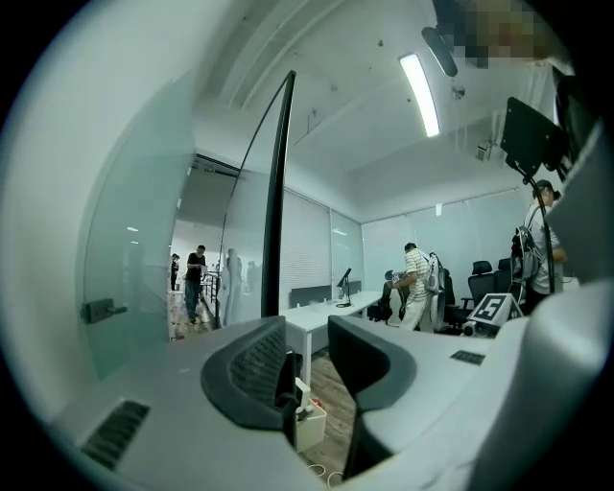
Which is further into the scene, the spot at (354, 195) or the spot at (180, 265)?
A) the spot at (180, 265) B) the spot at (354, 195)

B) the spot at (354, 195)

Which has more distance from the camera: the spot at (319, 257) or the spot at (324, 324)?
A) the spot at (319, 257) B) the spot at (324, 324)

A) the spot at (319, 257)

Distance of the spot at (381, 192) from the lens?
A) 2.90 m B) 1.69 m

A) 2.90 m

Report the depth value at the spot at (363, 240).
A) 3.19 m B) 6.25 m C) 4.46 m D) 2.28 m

A) 3.19 m

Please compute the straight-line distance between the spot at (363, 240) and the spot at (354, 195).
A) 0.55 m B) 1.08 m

B) 1.08 m

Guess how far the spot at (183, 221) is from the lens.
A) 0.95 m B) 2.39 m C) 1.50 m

B) 2.39 m

